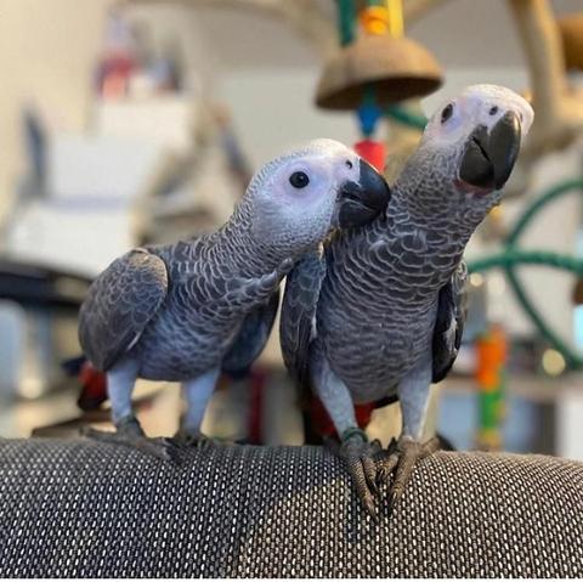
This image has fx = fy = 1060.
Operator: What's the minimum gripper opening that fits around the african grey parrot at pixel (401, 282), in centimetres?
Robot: 9.6 centimeters
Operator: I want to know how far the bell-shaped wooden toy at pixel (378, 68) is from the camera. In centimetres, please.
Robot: 72.6 centimeters
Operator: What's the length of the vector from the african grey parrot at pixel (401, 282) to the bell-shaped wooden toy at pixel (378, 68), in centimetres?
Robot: 17.5 centimeters
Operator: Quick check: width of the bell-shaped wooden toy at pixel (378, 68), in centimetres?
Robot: 8.2 centimeters
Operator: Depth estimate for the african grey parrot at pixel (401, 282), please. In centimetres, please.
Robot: 63.1 centimeters
